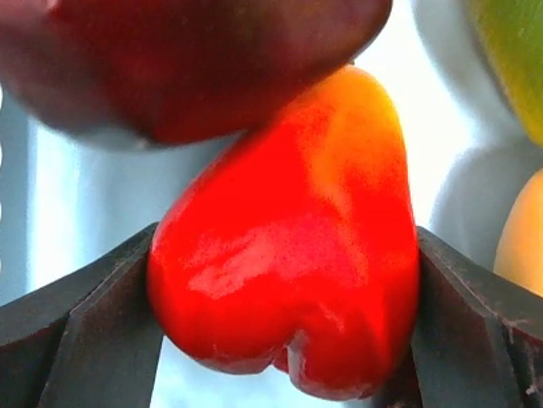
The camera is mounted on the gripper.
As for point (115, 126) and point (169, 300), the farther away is point (169, 300).
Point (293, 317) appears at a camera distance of 10.0cm.
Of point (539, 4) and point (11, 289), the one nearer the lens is point (539, 4).
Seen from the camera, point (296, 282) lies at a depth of 10.0cm.
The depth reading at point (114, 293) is 10.1cm.
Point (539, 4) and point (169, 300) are 9.9cm apart.
